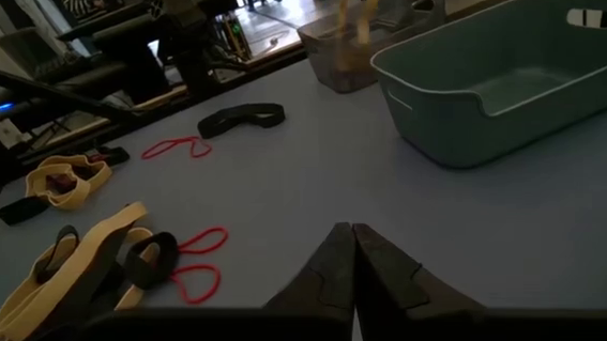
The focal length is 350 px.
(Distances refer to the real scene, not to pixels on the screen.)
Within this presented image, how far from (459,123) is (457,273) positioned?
109 millimetres

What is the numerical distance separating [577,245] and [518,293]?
0.05m

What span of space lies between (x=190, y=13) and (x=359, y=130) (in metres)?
0.39

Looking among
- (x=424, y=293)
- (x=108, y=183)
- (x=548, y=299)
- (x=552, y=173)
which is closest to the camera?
(x=424, y=293)

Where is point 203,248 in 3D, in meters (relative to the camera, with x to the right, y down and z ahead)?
(-0.087, 0.069, 0.308)

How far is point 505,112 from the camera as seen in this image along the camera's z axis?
0.813 ft

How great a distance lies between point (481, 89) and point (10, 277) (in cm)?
53.9

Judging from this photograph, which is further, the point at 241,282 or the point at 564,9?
the point at 564,9

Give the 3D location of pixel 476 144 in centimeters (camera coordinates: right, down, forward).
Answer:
(13.5, -2.0, 26.3)

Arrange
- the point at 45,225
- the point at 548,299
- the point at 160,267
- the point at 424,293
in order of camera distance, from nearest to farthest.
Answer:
the point at 424,293 → the point at 548,299 → the point at 160,267 → the point at 45,225

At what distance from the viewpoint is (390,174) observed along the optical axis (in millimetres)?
312

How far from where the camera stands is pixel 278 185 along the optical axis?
1.161 ft

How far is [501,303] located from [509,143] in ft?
0.46

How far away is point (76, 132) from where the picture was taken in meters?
0.73

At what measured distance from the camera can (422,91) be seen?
249 millimetres

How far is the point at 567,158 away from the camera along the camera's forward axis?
25.8 cm

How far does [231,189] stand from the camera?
14.82 inches

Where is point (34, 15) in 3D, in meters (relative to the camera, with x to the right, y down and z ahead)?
(-2.624, -1.515, 3.563)

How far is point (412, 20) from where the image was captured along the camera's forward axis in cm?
57.4

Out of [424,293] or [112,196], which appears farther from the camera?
[112,196]

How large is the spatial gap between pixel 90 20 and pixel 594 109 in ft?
3.85

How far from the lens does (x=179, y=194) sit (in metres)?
0.40

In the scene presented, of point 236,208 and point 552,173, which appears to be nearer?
point 552,173
